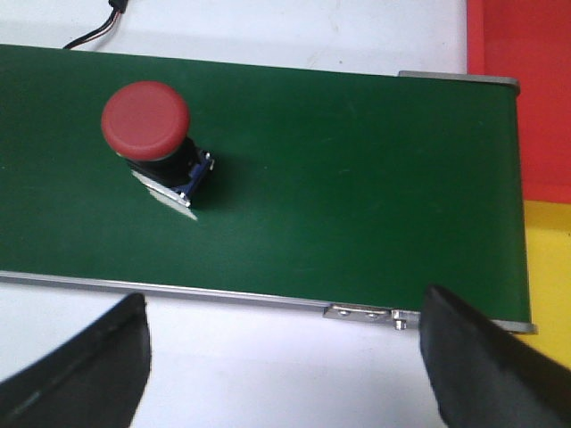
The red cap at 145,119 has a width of 0.036 m.
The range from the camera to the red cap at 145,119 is 0.187 m.
